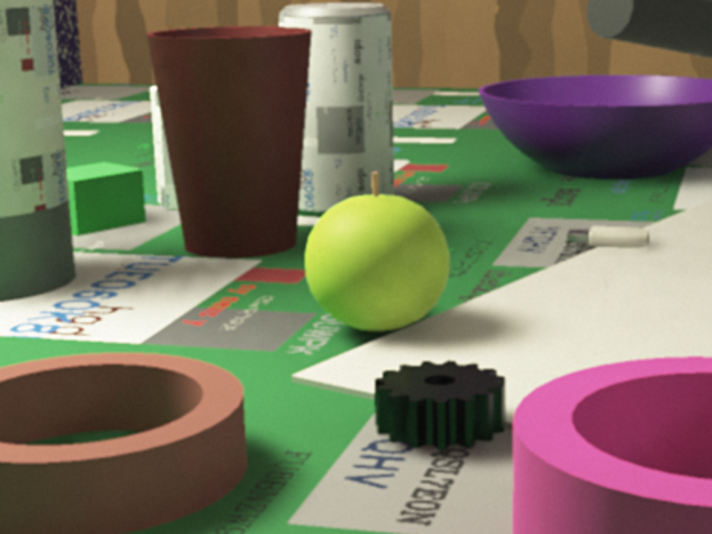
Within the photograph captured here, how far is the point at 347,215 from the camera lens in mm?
553

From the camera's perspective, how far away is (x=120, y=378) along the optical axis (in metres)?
0.468

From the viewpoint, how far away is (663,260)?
678mm

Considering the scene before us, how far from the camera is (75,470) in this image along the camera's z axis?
1.257ft

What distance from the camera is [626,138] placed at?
2.833 ft

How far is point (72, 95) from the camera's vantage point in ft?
4.795

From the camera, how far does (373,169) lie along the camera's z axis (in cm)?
80.7

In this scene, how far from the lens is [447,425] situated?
0.438m
